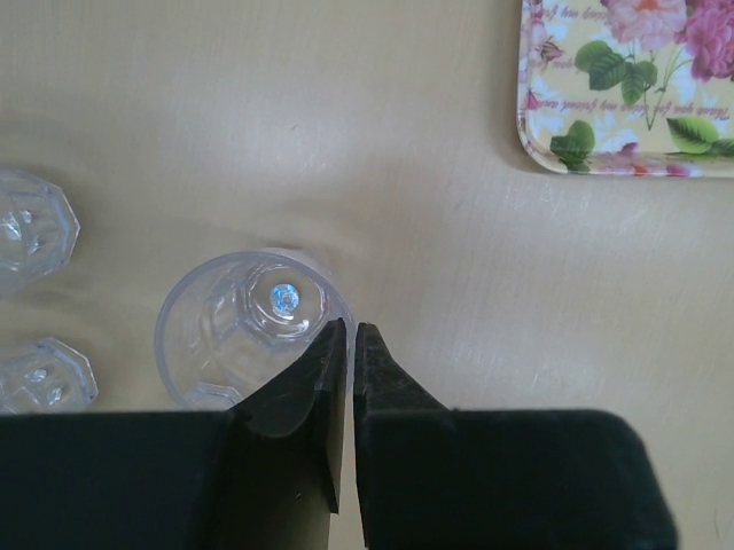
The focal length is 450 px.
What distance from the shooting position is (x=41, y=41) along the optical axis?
183 millimetres

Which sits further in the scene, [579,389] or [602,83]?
[579,389]

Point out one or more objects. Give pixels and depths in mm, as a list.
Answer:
- desk [343, 138]: 196 mm

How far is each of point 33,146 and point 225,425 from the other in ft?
0.702

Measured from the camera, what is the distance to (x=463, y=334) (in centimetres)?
21.8

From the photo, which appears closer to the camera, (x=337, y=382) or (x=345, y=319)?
(x=337, y=382)

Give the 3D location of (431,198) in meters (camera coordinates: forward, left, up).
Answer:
(0.204, -0.028, 0.037)

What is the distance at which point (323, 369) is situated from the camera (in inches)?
3.95

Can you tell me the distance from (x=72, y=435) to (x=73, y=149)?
0.670 feet

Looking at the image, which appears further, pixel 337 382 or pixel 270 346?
pixel 270 346

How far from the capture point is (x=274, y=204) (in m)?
0.201

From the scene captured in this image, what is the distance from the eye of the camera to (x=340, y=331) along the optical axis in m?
0.132

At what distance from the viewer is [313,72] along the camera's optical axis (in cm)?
19.0

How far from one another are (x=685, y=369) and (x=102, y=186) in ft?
0.965

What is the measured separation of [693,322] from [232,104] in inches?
9.56

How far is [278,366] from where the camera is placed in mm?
214

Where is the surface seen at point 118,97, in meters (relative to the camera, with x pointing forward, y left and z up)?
(0.189, 0.107, 0.078)

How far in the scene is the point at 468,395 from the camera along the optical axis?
0.225 meters
